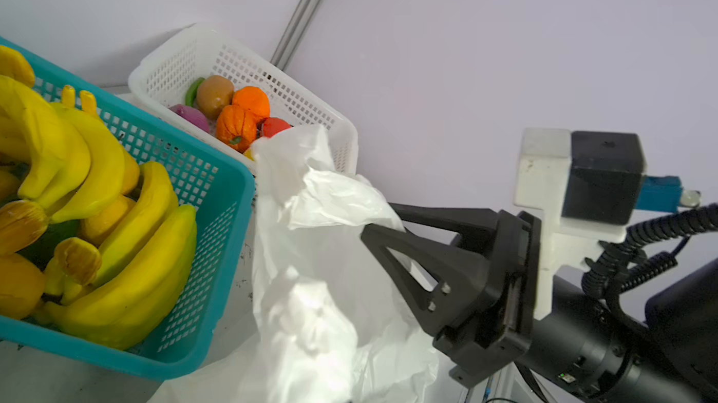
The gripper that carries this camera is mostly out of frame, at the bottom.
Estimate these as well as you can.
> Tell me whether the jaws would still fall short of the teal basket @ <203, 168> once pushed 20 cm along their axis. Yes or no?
yes
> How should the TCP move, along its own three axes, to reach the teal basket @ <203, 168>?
0.148 m to the left / 0.090 m down / 0.364 m forward
